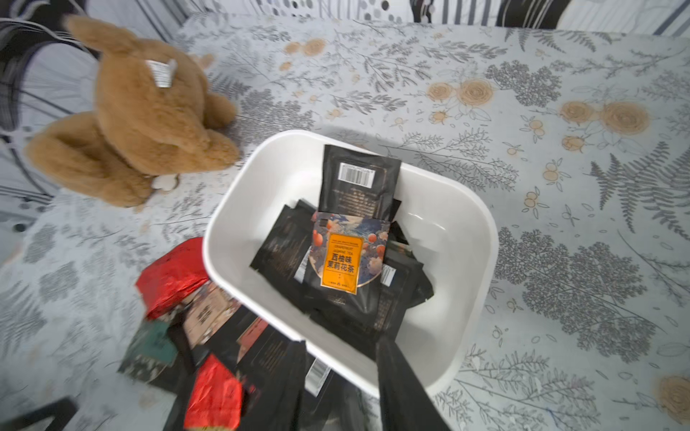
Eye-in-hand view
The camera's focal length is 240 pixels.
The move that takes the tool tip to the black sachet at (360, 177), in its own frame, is 1.6cm right, 1.5cm up and 15.9cm forward.
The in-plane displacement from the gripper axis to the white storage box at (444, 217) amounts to 9.9cm right and 2.0cm down.
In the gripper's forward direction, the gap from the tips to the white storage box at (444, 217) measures 15.0cm.
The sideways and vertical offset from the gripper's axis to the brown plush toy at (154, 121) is 20.7cm left and 5.6cm up.
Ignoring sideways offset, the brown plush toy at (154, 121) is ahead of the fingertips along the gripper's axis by 21.4cm.
